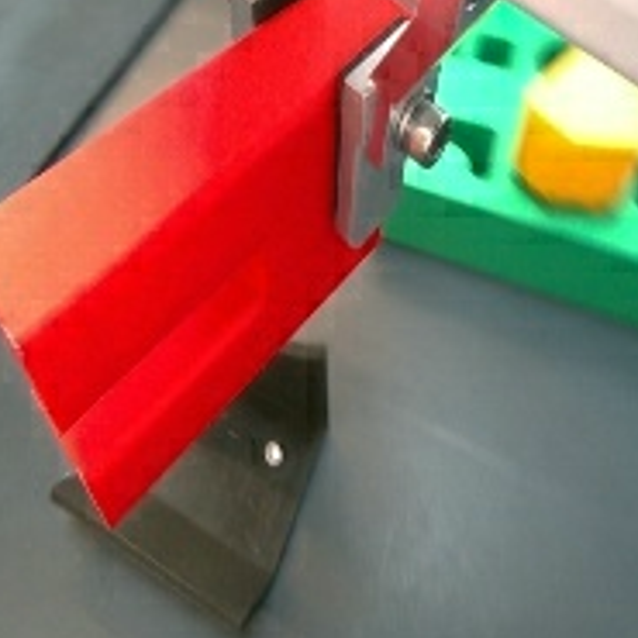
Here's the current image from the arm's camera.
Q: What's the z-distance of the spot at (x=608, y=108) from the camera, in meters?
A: Around 0.304 m
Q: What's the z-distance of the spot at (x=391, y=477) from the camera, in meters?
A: Around 0.327 m
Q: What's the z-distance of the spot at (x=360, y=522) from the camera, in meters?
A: Around 0.317 m
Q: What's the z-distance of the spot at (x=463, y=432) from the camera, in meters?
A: Around 0.337 m
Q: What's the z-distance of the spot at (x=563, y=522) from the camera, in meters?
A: Around 0.314 m
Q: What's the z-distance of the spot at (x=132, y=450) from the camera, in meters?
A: Around 0.131 m
